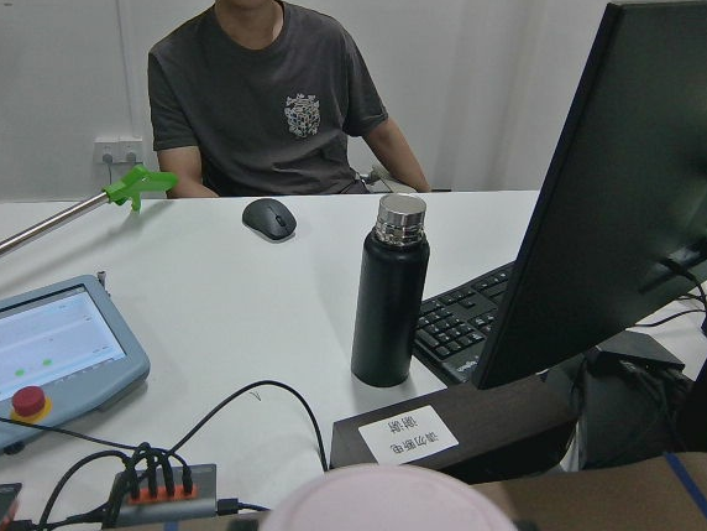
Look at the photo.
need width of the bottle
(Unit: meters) roughly 0.067 m
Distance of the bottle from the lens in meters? Approximately 0.578 m.
